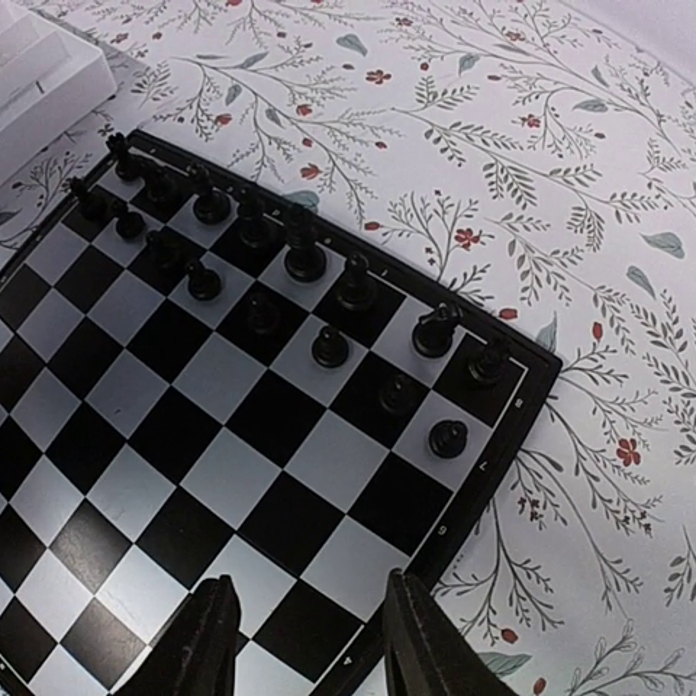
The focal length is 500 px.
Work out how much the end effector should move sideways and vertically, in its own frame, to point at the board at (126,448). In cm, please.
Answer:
Left by 7.8 centimetres; down by 4.2 centimetres
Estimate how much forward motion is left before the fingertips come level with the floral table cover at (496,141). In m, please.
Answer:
0.238 metres
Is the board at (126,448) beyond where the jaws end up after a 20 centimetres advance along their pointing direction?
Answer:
No
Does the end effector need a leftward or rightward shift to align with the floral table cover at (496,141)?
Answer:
Right
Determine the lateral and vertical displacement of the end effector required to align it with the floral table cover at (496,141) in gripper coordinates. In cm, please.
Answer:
Right by 12.1 centimetres; up by 8.5 centimetres
